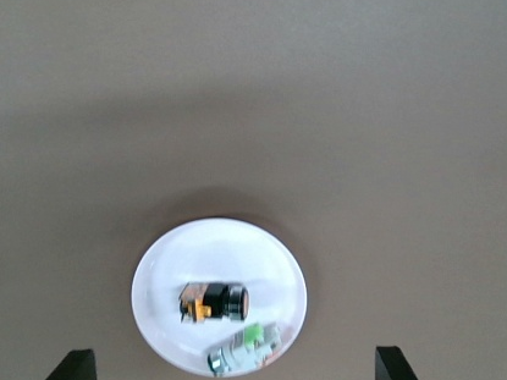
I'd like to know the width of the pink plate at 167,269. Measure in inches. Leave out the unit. 7.3
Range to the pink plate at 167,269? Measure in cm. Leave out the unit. 50.3
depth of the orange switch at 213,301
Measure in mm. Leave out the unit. 478
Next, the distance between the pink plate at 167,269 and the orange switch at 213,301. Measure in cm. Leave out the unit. 6.3
